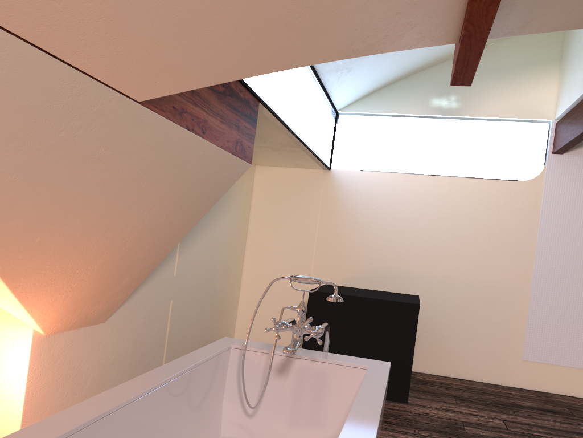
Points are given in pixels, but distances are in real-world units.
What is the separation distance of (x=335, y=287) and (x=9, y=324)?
1.63 meters

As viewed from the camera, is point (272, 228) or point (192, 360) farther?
point (272, 228)

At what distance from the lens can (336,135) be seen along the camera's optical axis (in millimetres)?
5222

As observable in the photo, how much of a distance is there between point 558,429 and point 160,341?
117 inches

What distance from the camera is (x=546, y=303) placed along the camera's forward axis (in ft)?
15.3

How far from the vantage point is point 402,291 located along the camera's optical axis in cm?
498

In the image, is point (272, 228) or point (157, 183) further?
point (272, 228)

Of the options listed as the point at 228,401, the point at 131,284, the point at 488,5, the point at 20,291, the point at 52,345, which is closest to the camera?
the point at 488,5

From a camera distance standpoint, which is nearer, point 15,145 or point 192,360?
point 15,145

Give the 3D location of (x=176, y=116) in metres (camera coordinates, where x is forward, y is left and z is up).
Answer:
(1.93, 0.44, 0.47)

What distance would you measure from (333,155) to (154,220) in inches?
121

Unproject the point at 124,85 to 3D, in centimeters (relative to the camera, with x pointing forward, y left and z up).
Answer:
(153, 51, 47)

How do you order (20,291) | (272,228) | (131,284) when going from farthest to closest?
(272,228) > (131,284) > (20,291)

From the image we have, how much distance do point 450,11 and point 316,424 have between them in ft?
5.68

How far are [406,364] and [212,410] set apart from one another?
2146 mm

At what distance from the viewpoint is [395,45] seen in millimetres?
2013

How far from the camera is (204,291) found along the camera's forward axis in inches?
174

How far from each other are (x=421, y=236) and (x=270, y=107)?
2.51m

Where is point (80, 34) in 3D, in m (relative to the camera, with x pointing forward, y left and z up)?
(1.24, 0.52, 0.50)

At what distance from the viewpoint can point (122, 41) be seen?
1.33 meters

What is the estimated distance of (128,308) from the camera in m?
3.26

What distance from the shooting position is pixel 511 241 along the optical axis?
4.75 metres

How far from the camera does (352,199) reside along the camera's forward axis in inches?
202
